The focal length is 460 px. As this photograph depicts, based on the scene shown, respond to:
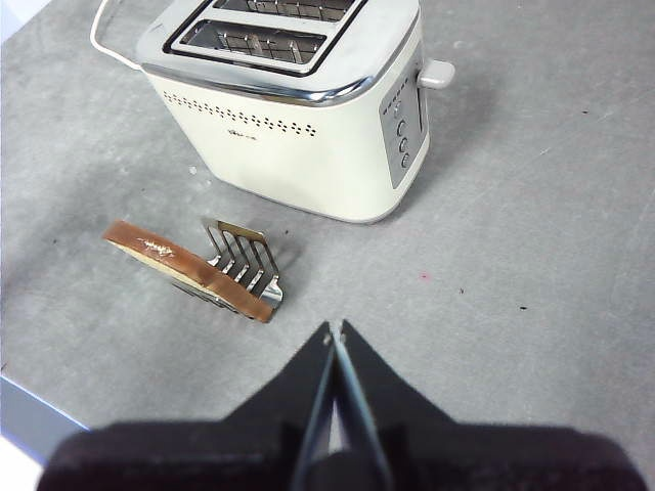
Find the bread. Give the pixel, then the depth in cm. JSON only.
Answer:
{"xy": [183, 266], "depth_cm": 33.6}

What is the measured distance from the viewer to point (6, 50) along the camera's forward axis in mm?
861

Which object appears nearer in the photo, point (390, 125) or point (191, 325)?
point (390, 125)

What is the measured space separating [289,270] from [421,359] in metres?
0.16

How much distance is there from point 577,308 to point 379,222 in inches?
7.84

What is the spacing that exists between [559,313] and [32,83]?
0.86 metres

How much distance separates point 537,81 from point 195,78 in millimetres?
387

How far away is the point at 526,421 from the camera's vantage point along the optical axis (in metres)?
0.36

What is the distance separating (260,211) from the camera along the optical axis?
1.728 ft

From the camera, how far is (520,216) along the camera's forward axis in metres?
0.45

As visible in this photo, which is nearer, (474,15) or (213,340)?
(213,340)

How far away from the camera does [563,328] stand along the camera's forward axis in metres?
0.39

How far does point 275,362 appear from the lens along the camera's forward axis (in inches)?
16.80

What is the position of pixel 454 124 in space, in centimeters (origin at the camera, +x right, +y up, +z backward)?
(13.7, 13.8, -53.3)

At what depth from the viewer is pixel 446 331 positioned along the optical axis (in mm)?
408

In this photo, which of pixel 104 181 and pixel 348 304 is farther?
pixel 104 181

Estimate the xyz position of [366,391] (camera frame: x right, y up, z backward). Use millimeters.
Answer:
(6, -28, -89)

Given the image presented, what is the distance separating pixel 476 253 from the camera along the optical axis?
0.44m
